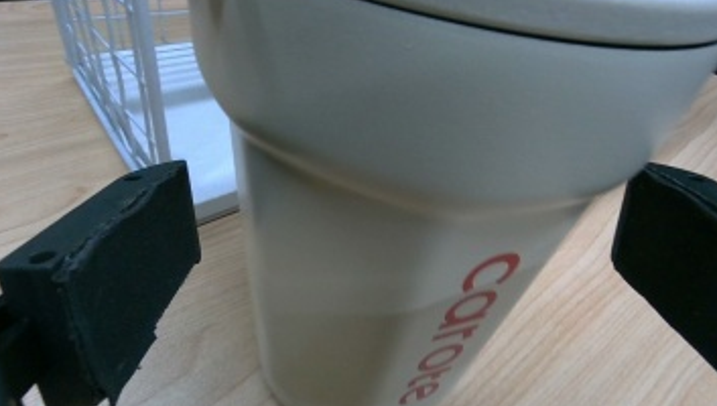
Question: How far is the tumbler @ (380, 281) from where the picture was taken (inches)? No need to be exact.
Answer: 3in

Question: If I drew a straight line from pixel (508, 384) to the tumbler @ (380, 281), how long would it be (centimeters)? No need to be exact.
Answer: 11cm

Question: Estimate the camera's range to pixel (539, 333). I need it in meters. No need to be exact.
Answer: 0.18m

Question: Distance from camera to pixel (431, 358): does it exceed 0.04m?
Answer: yes

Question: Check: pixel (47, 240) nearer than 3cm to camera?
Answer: no

